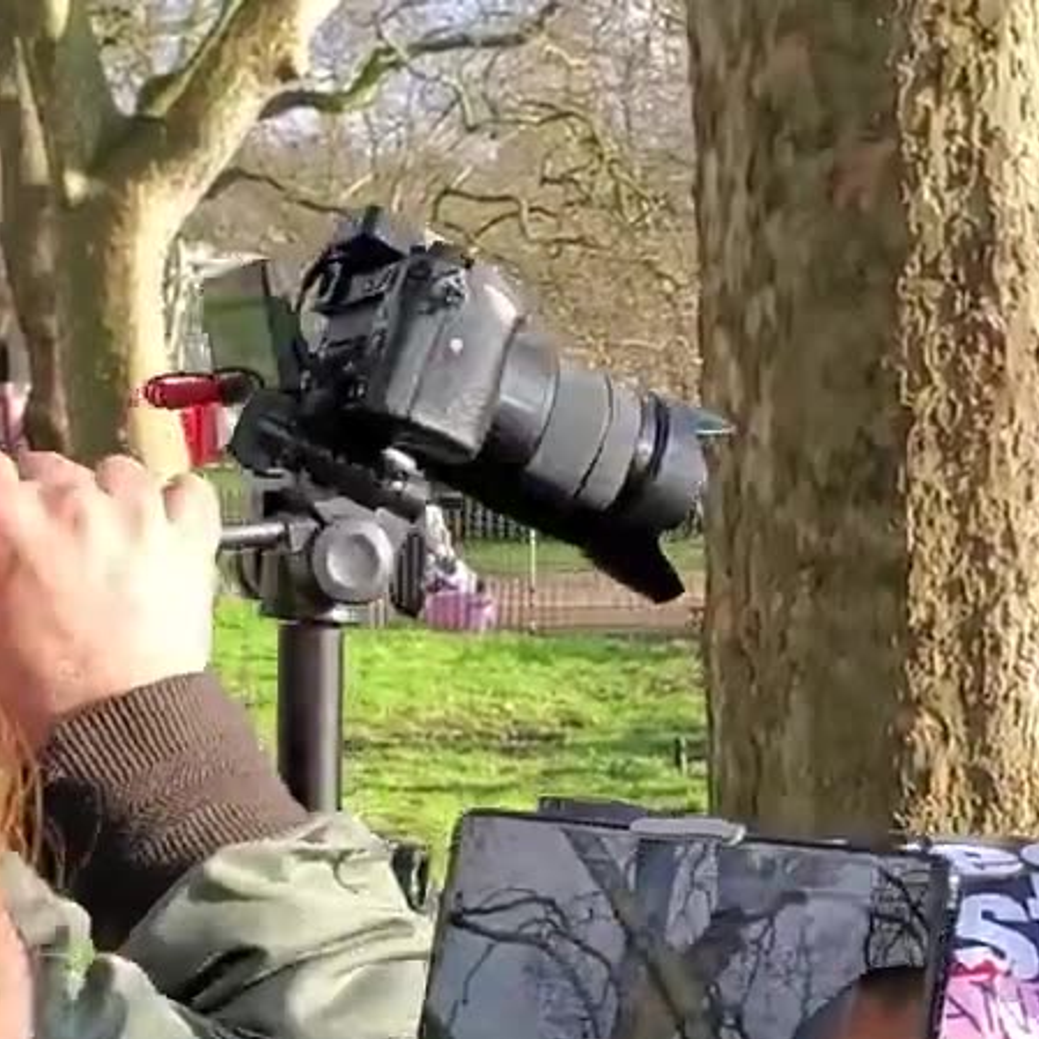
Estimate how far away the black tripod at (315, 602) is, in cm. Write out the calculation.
Opposite edges: (442, 512), (317, 811)
True size ≈ 26.0 cm
Apparent size = sqrt((442 - 317)^2 + (811 - 512)^2) = 324 px
Focal length ≈ 2660 px
Distance = focal length * true size / apparent size = 2660 * 26.0 / 324 = 213.5 cm
